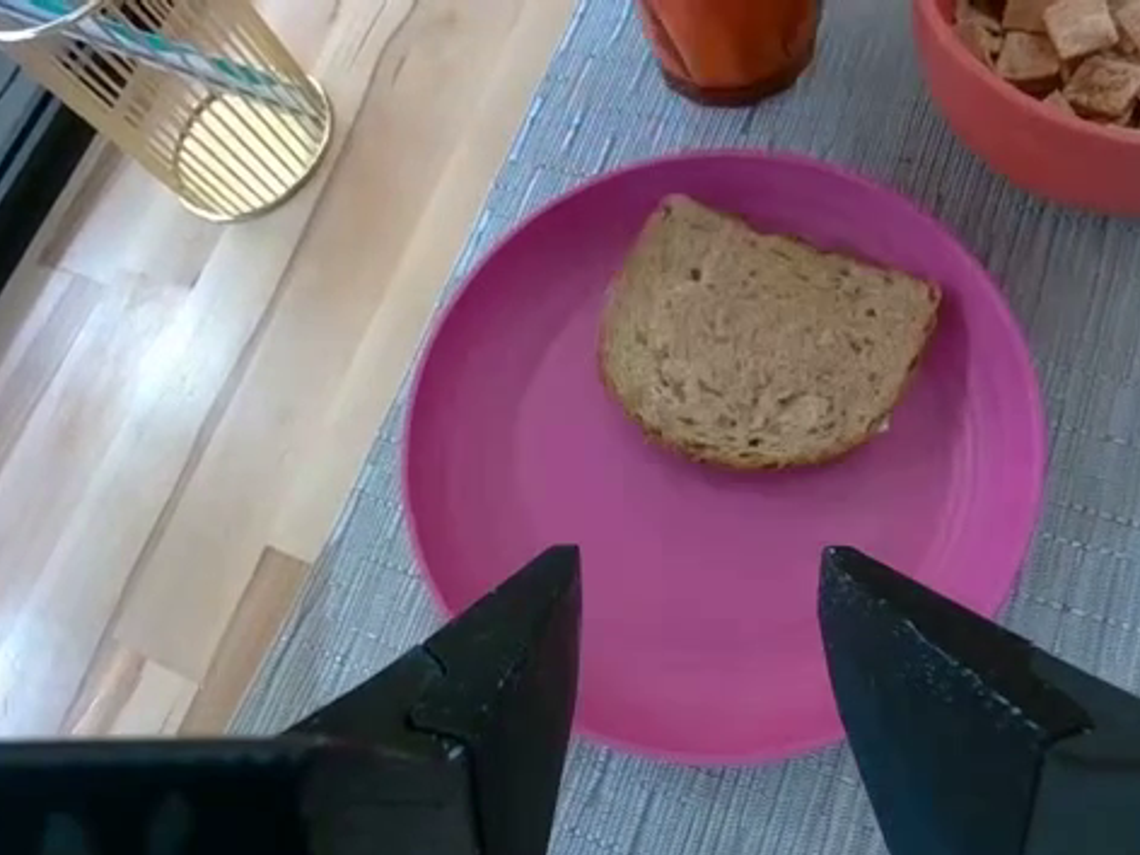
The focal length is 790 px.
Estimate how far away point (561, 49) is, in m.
0.325
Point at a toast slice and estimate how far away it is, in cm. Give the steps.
Position in the image: (766, 332)
Edge pixels: (609, 300), (896, 399)
Size in the image = sqrt((896 - 609)^2 + (399 - 300)^2) = 304 px
Physical size: about 9.8 cm
Depth = focal length * physical size / size in the image = 790 * 9.8 / 304 = 25.5 cm
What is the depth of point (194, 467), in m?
0.299
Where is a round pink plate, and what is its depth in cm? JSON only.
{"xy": [503, 522], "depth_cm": 25.6}
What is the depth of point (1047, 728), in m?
0.059
